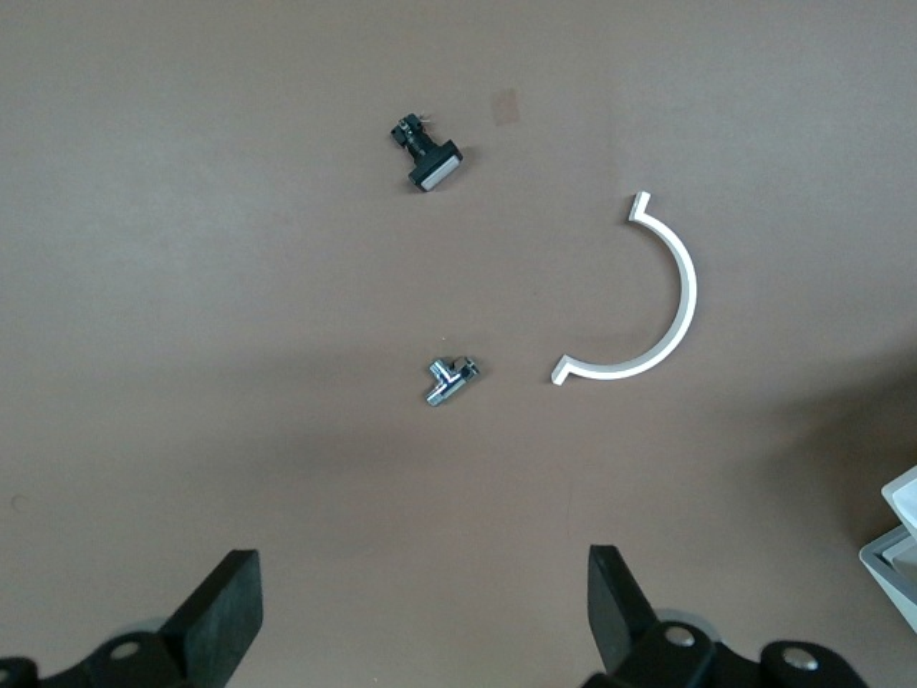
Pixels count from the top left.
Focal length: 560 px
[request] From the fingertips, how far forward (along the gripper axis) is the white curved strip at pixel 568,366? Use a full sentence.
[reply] The approach depth from the fingertips to the white curved strip at pixel 568,366 is about 0.373 metres.
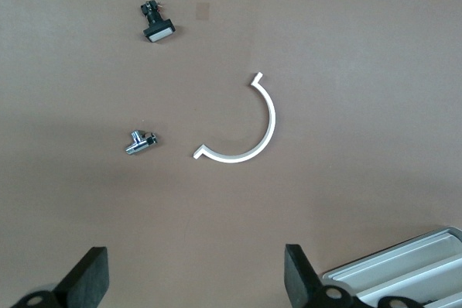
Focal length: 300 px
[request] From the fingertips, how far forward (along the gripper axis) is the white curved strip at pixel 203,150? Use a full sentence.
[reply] The approach depth from the fingertips to the white curved strip at pixel 203,150 is about 0.393 metres.
